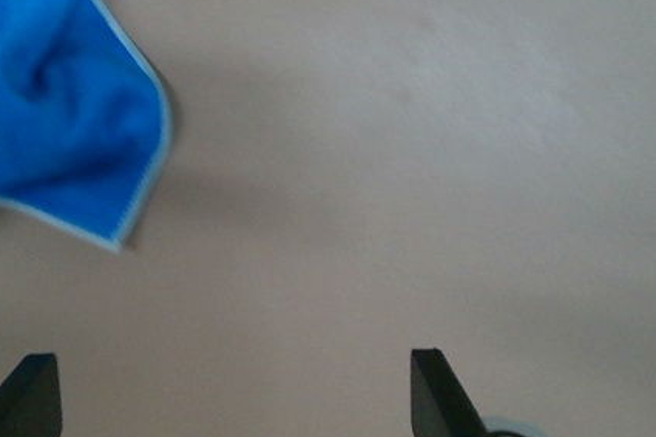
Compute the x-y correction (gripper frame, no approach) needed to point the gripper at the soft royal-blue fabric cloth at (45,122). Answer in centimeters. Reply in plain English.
Aligning the claw with the soft royal-blue fabric cloth at (45,122) in the end effector's frame takes 12.1 cm left and 4.9 cm up.
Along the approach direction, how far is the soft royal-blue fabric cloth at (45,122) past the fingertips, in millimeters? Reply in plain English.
For the fingertips to be even with the soft royal-blue fabric cloth at (45,122), the arm must advance 188 mm.
